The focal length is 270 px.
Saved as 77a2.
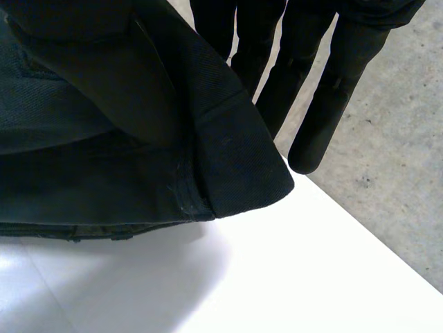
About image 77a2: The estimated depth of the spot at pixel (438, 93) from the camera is 480 mm.
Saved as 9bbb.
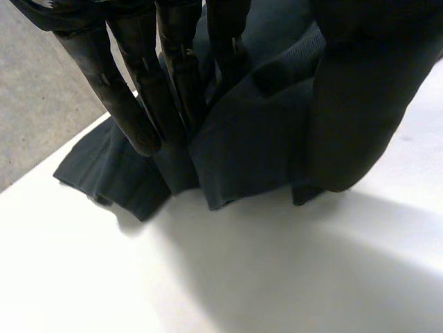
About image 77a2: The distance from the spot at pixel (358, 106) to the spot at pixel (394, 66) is 91 mm.
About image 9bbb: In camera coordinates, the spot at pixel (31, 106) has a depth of 508 mm.
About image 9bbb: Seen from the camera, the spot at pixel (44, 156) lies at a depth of 536 mm.
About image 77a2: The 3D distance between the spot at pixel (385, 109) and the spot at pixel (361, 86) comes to 65 mm.
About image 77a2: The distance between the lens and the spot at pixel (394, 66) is 508 mm.
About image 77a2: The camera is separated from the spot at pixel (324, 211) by 481 mm.
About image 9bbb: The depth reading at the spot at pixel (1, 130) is 490 mm.
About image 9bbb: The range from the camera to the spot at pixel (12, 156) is 507 mm.
